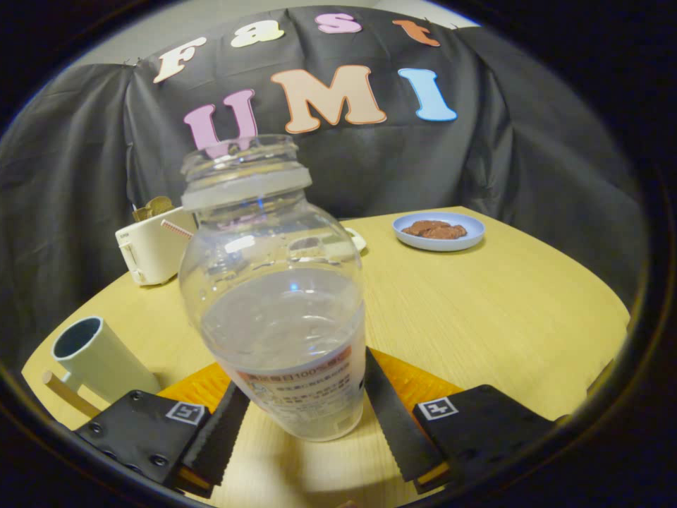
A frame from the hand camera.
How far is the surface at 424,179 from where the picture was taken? Approx. 0.709 m.
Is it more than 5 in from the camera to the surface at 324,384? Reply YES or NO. NO.
